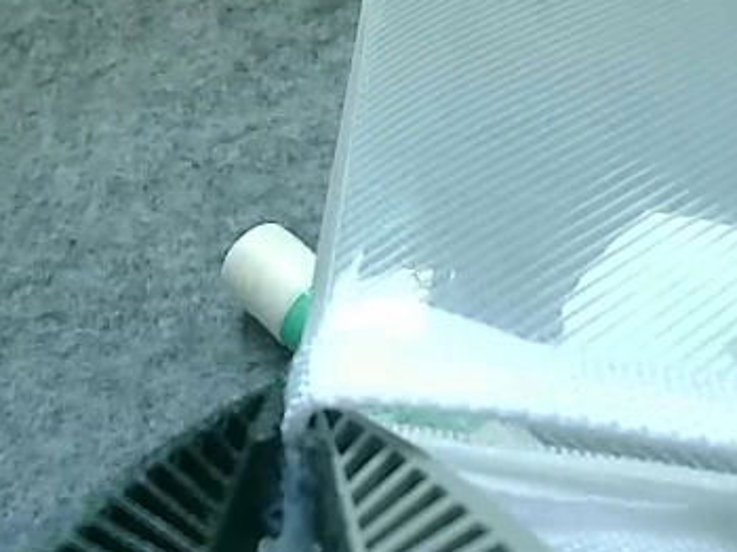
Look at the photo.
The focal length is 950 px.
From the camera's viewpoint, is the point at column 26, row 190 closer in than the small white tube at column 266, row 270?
no

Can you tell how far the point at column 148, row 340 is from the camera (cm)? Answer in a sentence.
The camera sees the point at column 148, row 340 at a depth of 22.3 centimetres.

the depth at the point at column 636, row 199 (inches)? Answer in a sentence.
Relative to the camera, the point at column 636, row 199 sits at a depth of 7.9 inches.

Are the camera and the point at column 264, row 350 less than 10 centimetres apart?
no

